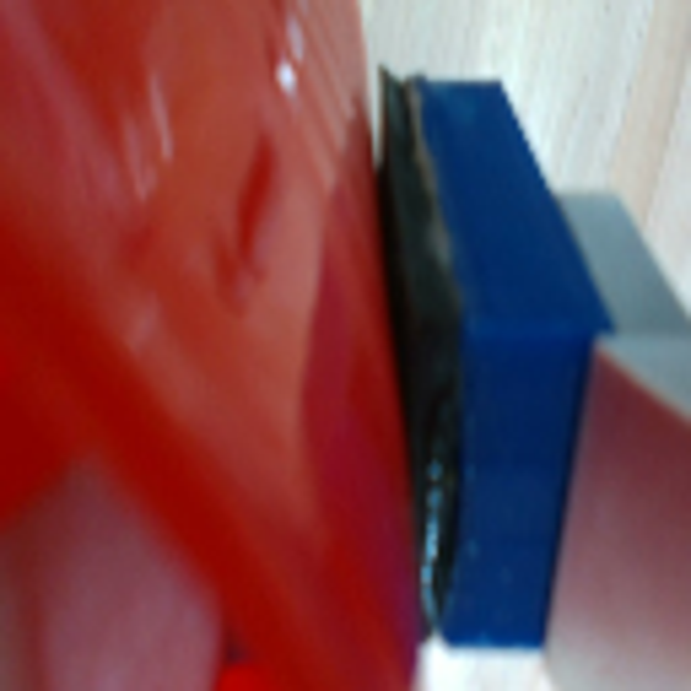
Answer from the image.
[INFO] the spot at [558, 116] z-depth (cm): 43.2
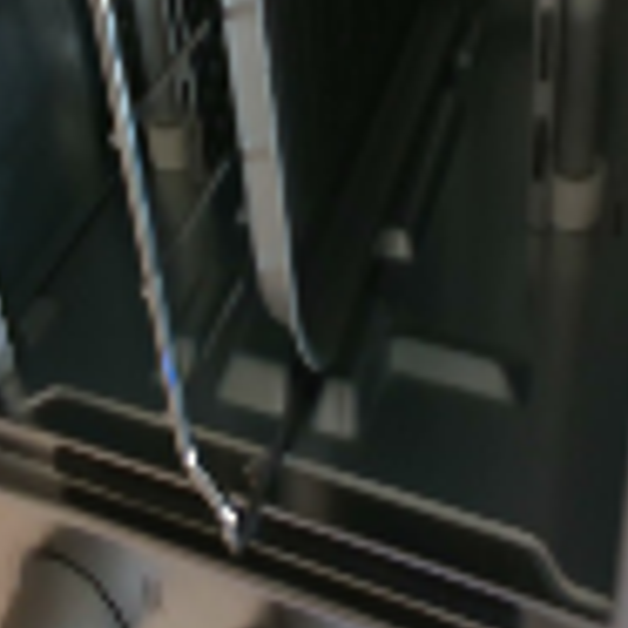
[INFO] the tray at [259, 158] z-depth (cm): 18.9
